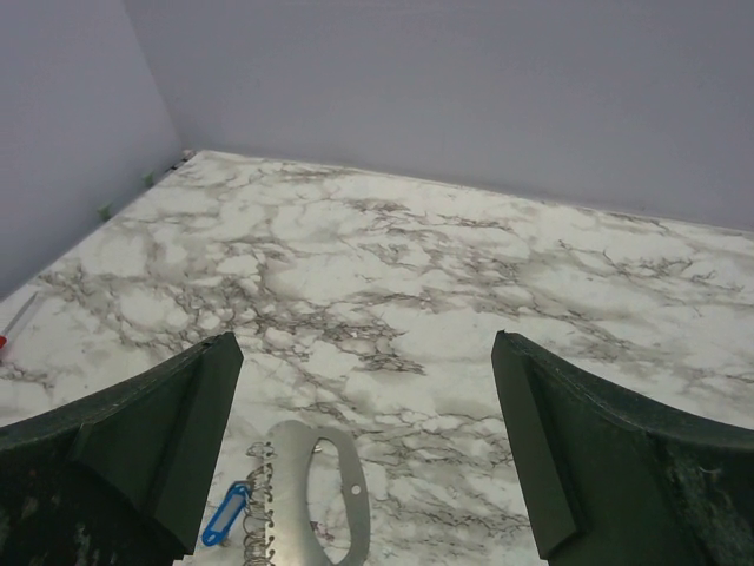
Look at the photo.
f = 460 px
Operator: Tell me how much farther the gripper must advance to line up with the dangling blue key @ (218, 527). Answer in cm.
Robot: 0.9 centimetres
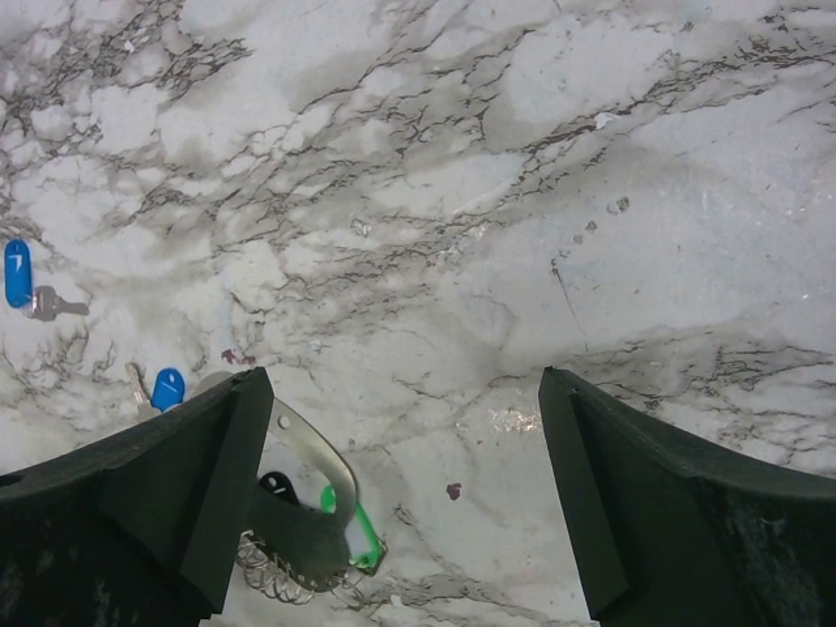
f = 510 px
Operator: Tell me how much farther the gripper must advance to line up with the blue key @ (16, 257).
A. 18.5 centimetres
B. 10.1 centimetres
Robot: A
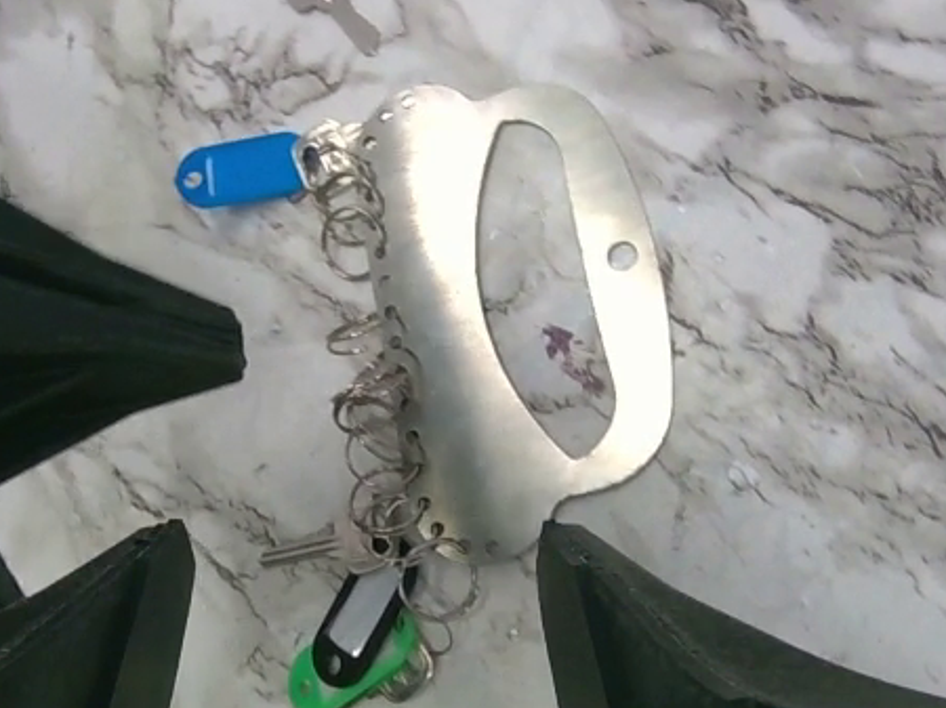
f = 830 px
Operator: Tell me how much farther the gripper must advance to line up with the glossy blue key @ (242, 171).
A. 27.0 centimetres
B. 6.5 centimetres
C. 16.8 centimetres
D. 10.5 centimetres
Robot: C
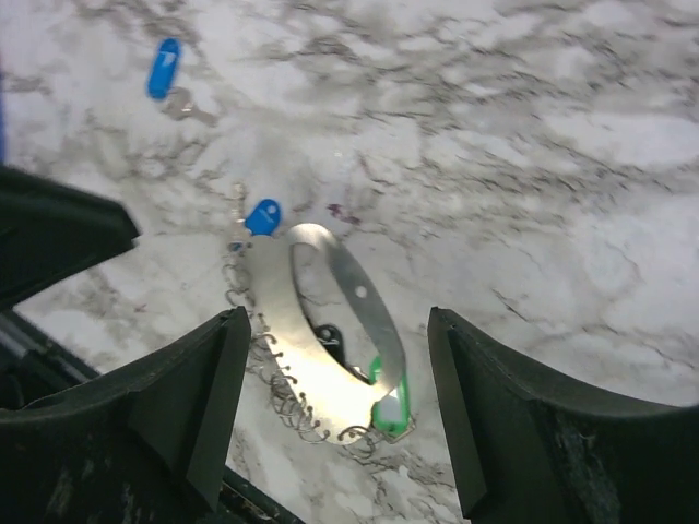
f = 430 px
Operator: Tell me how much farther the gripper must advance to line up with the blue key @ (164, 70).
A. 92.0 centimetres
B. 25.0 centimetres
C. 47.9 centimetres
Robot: B
